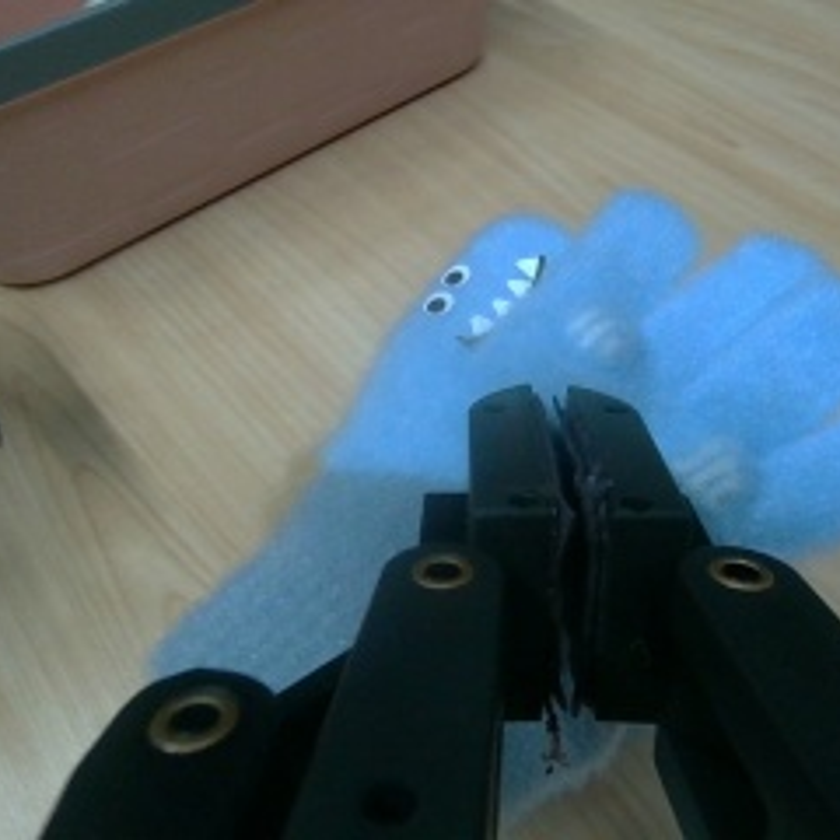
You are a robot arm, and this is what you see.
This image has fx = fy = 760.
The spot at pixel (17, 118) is 68 mm above the table.
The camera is 207 mm above the table.
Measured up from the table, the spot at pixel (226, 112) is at 38 mm.
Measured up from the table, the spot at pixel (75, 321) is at 0 mm.
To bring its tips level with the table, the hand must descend 110 mm.
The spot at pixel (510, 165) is 0 mm above the table.
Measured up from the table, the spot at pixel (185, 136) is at 36 mm.
